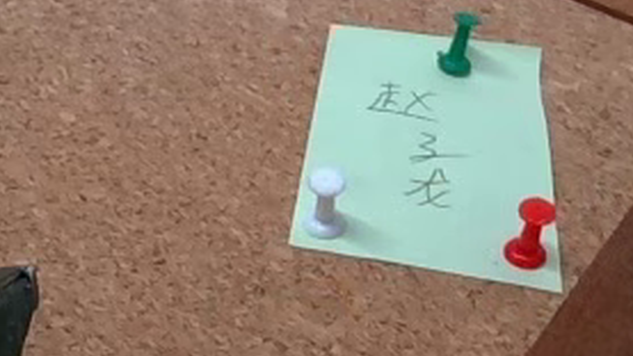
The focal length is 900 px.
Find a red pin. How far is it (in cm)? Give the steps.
Pixel: (524, 252)
Edge pixels: (521, 268), (537, 197)
Span in the image = sqrt((537 - 521)^2 + (268 - 197)^2) = 73 px
Real span: about 1.3 cm
Distance from the camera = focal length * real span / span in the image = 900 * 1.3 / 73 = 16.0 cm
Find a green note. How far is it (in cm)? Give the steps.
Pixel: (437, 154)
Edge pixels: (310, 129), (551, 170)
Span in the image = sqrt((551 - 310)^2 + (170 - 129)^2) = 244 px
Real span: about 5.0 cm
Distance from the camera = focal length * real span / span in the image = 900 * 5.0 / 244 = 18.4 cm
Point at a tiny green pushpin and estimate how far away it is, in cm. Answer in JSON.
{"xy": [453, 62], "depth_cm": 20.5}
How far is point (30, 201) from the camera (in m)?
0.17
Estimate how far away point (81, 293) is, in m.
0.15
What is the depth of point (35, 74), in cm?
19.3
